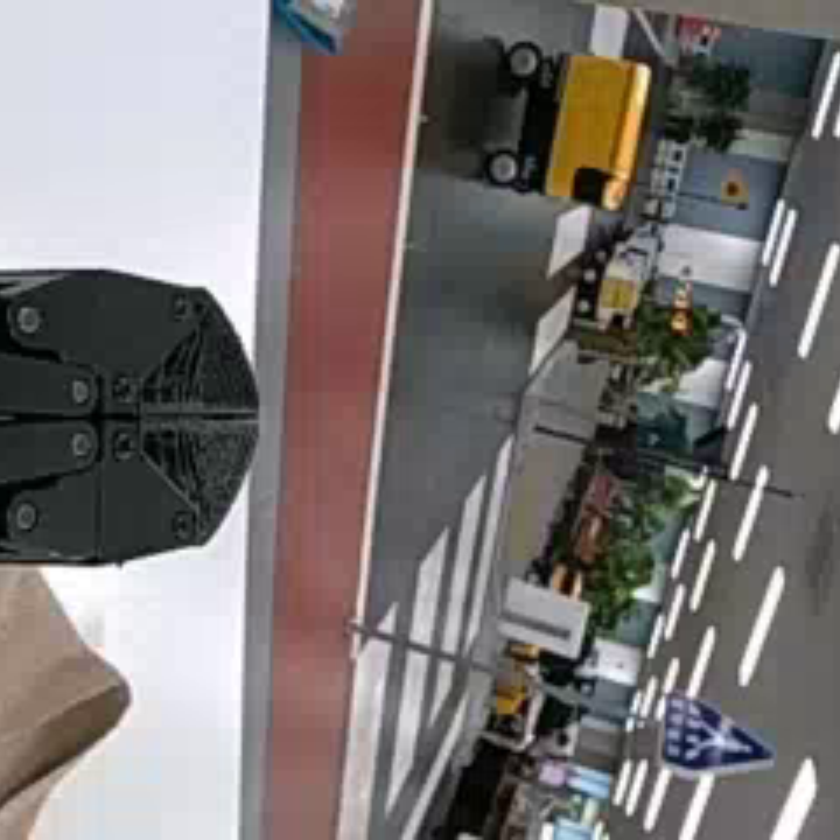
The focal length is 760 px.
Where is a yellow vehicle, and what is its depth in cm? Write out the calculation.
Pixel: (568, 162)
Edge pixels: (553, 193), (580, 56)
Apparent span = √((580 - 553)² + (193 - 56)²) = 140 px
Physical span ≈ 68.3 cm
Depth = focal length × physical span / apparent span = 760 × 68.3 / 140 = 370.8 cm
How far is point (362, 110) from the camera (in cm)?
253.4
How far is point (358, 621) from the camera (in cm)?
385.4
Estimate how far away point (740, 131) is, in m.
13.629
